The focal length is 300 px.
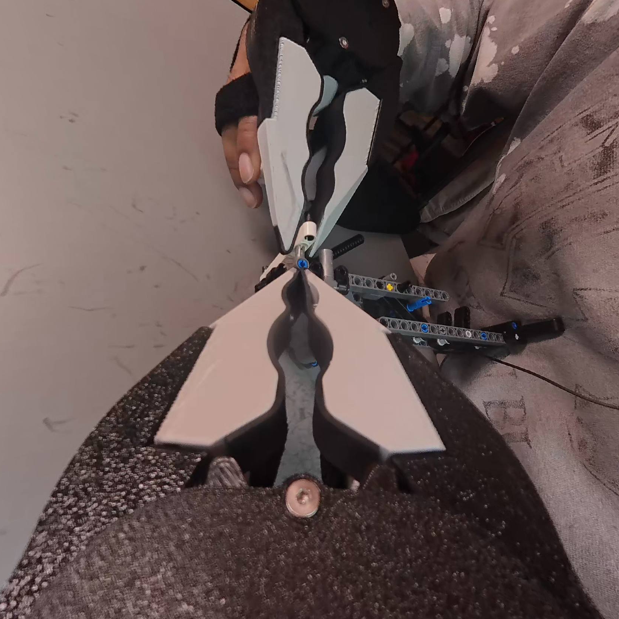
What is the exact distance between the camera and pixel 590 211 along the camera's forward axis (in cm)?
19.9

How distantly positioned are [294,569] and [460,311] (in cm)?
22.7

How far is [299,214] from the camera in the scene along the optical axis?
155mm

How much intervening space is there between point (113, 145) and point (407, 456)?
0.243 m

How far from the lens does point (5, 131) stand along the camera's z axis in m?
0.157

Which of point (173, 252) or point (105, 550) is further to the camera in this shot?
point (173, 252)

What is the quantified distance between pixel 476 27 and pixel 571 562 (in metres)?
0.410

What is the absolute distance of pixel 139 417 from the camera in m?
0.068

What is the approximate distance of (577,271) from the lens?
7.84 inches

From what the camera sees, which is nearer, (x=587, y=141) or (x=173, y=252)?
(x=173, y=252)

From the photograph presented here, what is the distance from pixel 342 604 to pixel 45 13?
1.202 ft

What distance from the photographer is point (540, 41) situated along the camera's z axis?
24.8cm

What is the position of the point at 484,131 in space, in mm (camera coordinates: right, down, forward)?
(614, -629, 1069)

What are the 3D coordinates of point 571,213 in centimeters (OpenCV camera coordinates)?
(17.5, -6.5, 20.6)

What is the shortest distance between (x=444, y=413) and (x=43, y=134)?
246 mm

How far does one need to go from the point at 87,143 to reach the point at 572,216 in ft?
1.047

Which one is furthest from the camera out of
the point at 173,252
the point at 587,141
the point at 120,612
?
the point at 587,141

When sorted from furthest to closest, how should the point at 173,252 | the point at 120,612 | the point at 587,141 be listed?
1. the point at 587,141
2. the point at 173,252
3. the point at 120,612

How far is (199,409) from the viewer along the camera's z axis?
7.1 cm

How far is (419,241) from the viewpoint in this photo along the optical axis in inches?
15.89

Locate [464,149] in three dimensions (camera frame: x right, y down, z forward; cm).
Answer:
(65.9, -68.6, 129.4)

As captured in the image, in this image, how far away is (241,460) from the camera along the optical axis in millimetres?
69
